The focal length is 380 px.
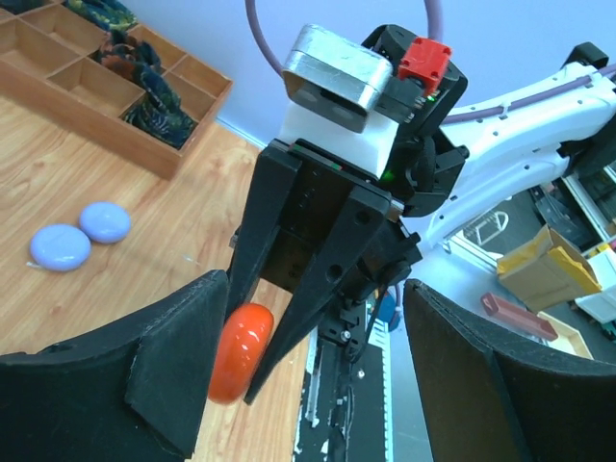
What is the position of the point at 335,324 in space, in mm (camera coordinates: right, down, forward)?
(29, 121, 504)

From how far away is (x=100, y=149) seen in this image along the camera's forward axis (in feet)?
1.572

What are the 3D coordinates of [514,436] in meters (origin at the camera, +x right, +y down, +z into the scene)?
(0.035, 0.035, 0.065)

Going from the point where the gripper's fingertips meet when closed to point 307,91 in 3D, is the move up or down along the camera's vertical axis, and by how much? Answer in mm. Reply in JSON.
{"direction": "up", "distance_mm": 82}

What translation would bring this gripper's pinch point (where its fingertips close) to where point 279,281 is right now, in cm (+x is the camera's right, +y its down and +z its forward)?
(-2.2, 1.2, 9.8)

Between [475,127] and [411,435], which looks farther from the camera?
[411,435]

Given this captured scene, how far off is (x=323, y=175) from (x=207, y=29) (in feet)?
1.902

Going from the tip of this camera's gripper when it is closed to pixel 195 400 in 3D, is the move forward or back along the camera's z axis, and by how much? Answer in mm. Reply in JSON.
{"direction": "back", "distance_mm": 34}

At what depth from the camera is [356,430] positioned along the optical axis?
16.83 inches

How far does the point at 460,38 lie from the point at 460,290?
0.458 metres

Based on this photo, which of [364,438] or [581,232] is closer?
[364,438]

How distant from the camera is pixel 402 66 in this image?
0.163m

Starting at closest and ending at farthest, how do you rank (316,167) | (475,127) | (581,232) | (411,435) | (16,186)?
(316,167)
(475,127)
(16,186)
(411,435)
(581,232)

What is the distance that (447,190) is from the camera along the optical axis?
326 mm

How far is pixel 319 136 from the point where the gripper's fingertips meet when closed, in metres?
0.085

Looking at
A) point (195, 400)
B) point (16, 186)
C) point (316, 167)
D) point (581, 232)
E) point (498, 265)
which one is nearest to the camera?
point (195, 400)

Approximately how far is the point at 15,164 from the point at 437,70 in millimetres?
448

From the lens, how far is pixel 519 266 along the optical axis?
82.4cm

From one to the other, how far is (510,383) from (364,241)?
126 millimetres

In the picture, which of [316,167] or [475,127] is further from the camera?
[475,127]

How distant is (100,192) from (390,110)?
394 mm

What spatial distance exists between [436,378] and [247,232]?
0.397ft

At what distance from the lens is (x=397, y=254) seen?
1.484ft

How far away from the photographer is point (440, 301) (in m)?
0.111

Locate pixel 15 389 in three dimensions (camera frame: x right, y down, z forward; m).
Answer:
(-0.040, 0.021, 0.049)

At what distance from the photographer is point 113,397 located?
0.226 feet

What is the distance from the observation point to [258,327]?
7.12 inches
